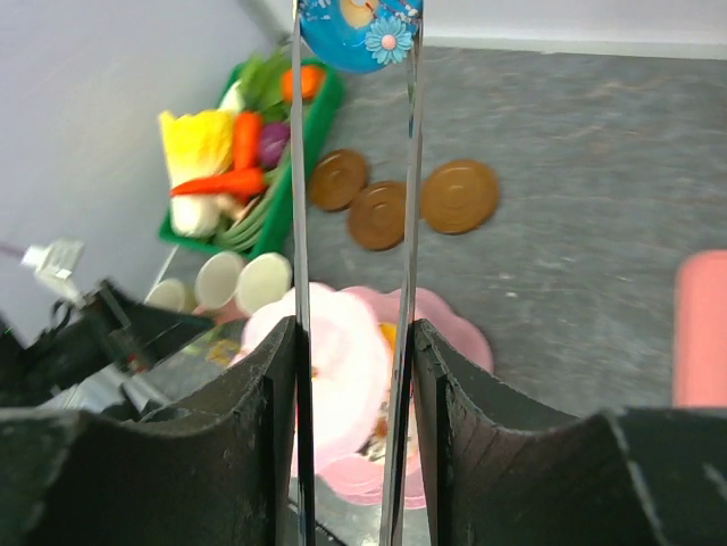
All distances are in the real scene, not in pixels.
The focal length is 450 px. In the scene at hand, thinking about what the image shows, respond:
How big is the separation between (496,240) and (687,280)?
0.205 meters

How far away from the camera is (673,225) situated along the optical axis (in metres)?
0.484

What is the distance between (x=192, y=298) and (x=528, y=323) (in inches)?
18.45

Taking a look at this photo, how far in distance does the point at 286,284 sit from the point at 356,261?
136 millimetres

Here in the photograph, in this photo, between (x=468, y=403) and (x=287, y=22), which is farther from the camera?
(x=287, y=22)

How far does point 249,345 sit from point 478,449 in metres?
0.367

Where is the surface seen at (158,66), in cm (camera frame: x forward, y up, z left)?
(77.3, 36.4, 35.6)

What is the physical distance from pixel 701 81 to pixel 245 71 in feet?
2.085

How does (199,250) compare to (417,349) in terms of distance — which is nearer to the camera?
(417,349)

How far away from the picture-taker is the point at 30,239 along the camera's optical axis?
705 mm

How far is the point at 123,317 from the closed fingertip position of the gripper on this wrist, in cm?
36.3

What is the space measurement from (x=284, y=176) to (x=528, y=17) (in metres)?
0.415

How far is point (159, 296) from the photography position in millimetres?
669

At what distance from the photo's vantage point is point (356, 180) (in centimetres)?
69.0

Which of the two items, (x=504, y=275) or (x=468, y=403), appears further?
(x=504, y=275)

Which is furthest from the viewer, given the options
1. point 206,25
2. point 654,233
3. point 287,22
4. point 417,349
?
point 287,22

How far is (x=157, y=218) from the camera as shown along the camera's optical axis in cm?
86.5

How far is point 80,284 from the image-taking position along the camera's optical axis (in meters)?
0.790

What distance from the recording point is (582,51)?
60.2 centimetres

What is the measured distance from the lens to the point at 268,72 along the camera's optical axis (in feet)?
2.424

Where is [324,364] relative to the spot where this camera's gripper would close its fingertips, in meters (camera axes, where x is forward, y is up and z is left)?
(0.226, -0.058, 0.029)

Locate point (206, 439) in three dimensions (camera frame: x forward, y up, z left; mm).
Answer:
(50, -19, 18)

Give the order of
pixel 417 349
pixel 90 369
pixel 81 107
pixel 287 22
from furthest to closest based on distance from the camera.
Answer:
pixel 287 22 → pixel 81 107 → pixel 90 369 → pixel 417 349

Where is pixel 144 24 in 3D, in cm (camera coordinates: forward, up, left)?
(73.3, 41.6, 36.1)

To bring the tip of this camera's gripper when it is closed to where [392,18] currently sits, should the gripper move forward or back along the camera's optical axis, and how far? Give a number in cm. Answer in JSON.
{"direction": "forward", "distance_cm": 4.2}

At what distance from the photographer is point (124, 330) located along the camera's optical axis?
425 mm

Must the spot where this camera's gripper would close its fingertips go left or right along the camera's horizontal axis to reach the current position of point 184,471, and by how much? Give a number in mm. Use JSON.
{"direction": "left", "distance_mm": 18}
